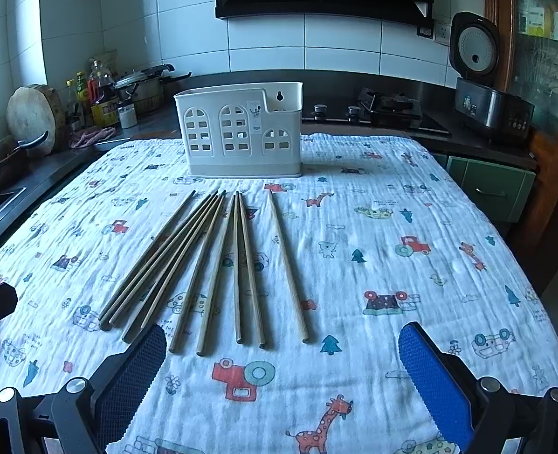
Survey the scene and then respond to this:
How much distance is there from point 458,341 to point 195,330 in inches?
8.79

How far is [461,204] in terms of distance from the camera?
1.235 ft

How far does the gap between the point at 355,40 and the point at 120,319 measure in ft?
4.178

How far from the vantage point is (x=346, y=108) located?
0.939 m

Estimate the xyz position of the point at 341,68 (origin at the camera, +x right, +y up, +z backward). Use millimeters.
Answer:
(267, 690, -1096)

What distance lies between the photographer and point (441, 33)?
2.991ft

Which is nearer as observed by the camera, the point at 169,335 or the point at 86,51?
the point at 169,335

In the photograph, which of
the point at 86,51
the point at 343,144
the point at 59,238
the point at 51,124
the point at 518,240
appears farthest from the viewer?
the point at 86,51

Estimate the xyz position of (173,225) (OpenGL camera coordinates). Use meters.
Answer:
(-0.133, 0.003, -0.346)

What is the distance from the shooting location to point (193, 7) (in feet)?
3.136

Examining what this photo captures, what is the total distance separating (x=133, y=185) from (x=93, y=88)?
75.2 centimetres

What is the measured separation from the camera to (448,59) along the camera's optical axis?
0.982 metres

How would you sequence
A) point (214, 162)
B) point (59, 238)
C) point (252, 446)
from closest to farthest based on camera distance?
point (252, 446) → point (59, 238) → point (214, 162)

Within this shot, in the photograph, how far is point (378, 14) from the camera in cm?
88.0

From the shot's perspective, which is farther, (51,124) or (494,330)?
(51,124)

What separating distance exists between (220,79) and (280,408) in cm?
127.2

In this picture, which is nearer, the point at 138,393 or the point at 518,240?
the point at 138,393

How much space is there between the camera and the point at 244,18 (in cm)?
99.3

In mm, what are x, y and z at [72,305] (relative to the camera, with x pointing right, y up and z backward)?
(-218, -78, -236)

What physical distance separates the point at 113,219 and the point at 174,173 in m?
0.156

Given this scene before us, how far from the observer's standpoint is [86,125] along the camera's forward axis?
2.894ft

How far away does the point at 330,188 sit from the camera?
415 mm

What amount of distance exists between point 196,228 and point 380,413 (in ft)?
0.891
